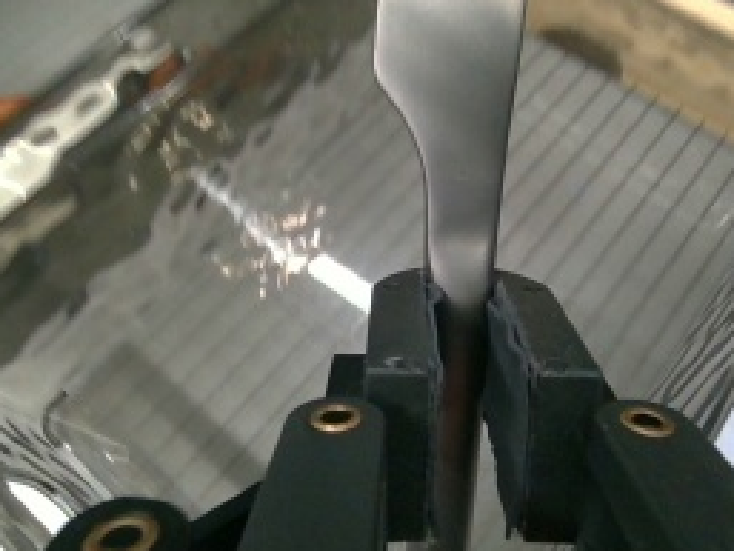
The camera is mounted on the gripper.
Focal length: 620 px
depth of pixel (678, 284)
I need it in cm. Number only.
21.4
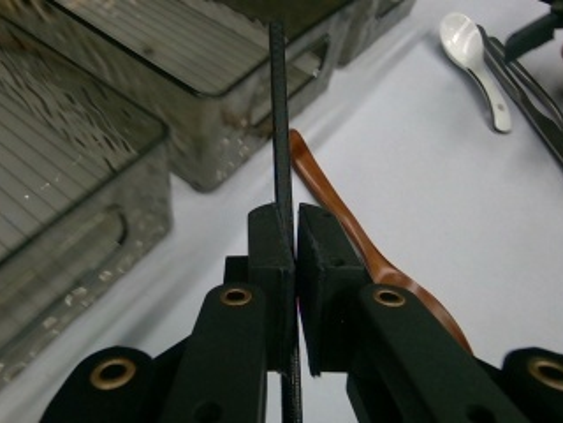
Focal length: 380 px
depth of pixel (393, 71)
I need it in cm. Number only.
34.1
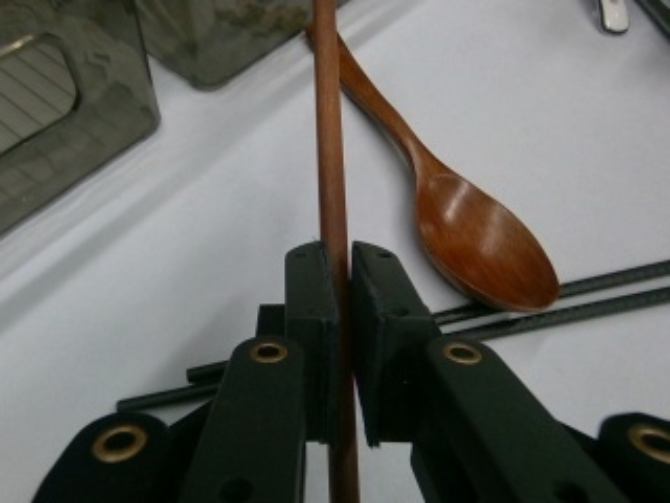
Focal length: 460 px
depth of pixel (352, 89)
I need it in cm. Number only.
22.0
